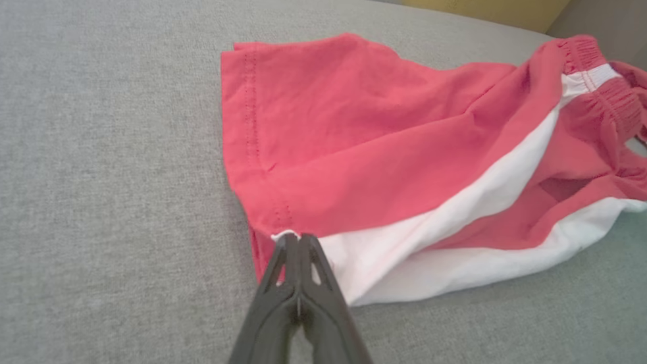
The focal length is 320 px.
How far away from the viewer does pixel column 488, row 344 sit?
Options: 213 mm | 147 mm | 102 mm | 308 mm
147 mm
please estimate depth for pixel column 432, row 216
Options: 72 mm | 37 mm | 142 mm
142 mm
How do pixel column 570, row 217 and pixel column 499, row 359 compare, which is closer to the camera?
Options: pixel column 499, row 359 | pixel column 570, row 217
pixel column 499, row 359
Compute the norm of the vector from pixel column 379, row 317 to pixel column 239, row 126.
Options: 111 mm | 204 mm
111 mm
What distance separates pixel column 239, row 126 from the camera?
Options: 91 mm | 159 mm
159 mm
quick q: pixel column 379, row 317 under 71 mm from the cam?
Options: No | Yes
No
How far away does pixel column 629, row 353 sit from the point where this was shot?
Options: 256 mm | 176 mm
176 mm
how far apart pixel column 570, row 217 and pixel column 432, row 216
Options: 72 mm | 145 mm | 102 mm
102 mm
